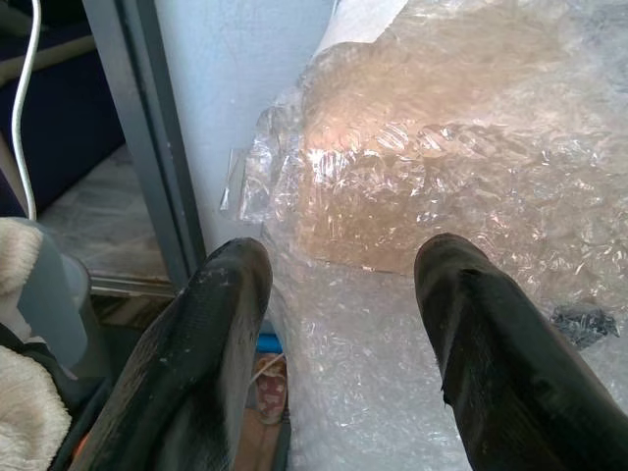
Check whether the distance from the camera to the spot at pixel column 355, row 161 exceeds 6 in. (Y/N)
N
is the spot at pixel column 251, row 183 nearer to camera compared to the spot at pixel column 330, row 154
(Y/N)
N
Say which is nearer to the lens: the spot at pixel column 150, row 94 or the spot at pixel column 5, row 249.
The spot at pixel column 5, row 249
